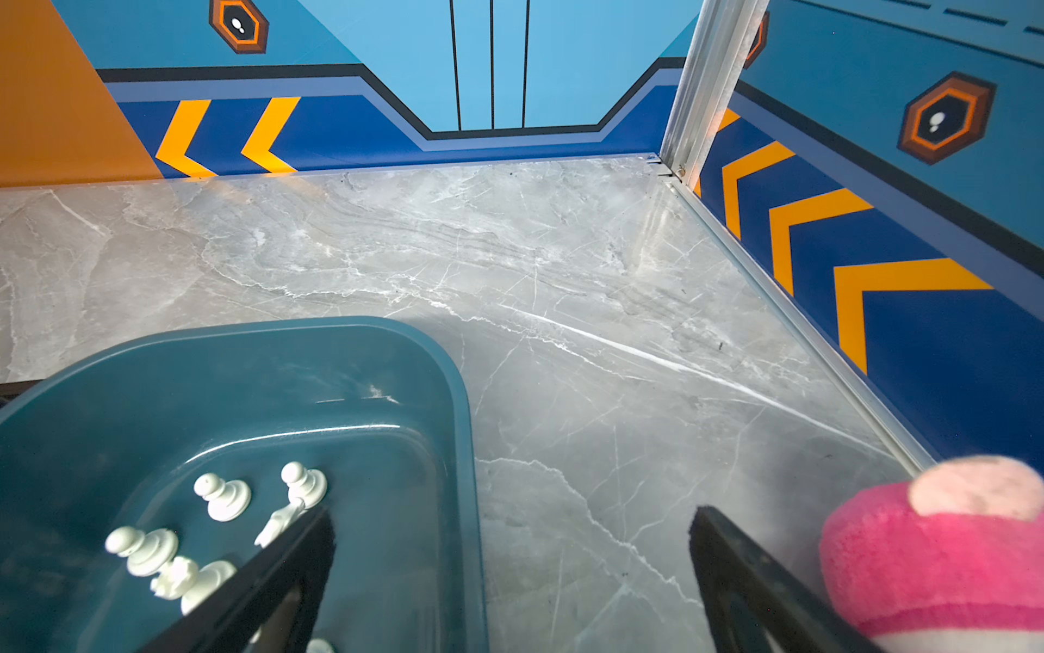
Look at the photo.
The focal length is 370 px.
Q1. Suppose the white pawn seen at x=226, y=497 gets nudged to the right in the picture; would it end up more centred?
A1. yes

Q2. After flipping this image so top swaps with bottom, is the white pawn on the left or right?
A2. left

